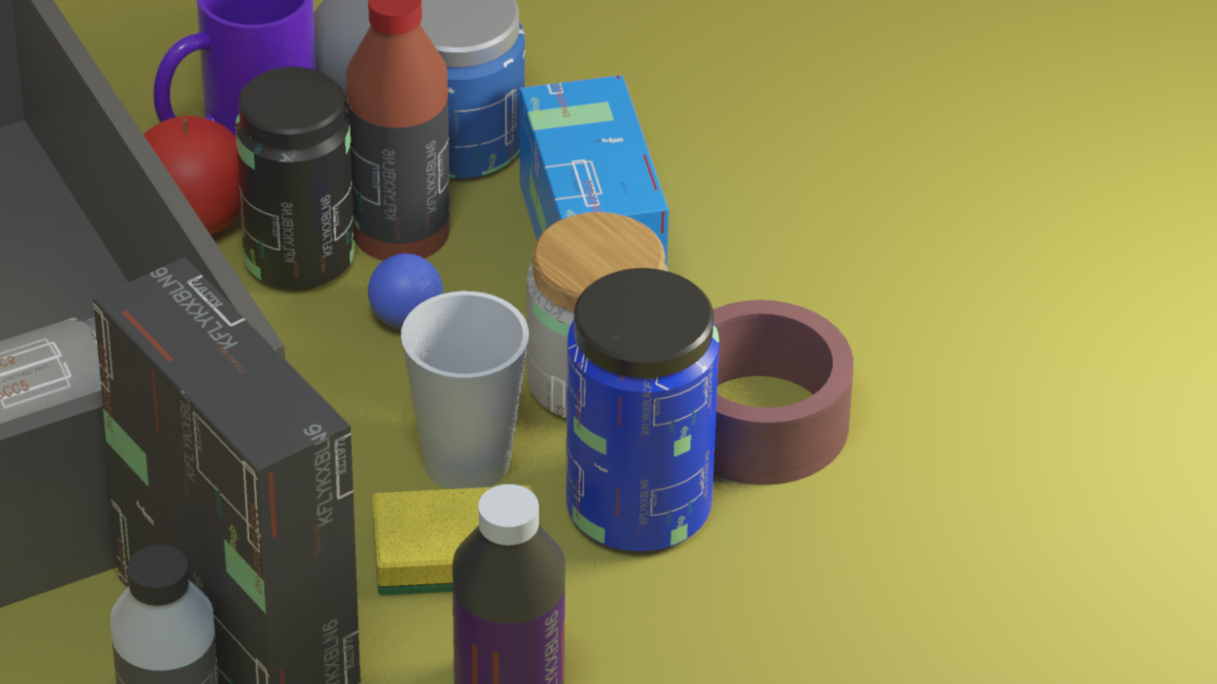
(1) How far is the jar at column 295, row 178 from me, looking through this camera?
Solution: 2.35 m
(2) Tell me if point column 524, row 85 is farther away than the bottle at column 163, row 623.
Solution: yes
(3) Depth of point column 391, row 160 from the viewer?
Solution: 2.38 m
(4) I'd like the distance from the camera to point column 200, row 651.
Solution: 2.11 m
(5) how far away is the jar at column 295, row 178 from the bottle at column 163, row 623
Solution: 0.35 m
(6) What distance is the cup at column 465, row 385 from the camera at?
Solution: 2.23 m
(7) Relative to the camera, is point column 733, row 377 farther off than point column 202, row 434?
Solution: yes
